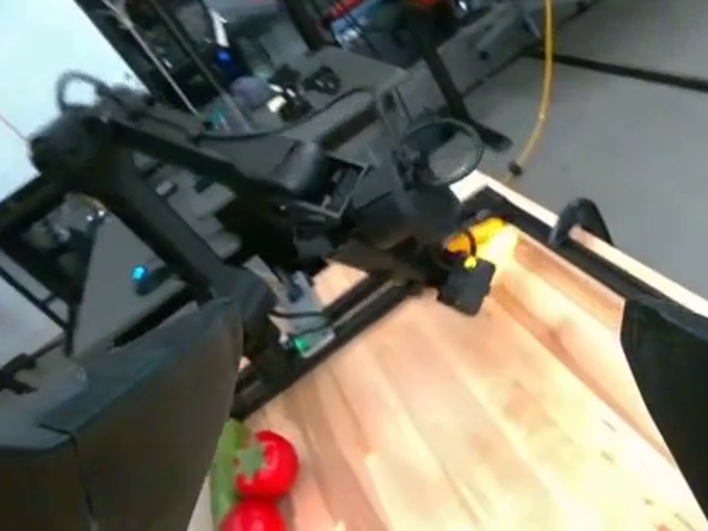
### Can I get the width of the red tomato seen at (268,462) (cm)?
6.4 cm

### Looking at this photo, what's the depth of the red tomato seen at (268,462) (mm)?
568 mm

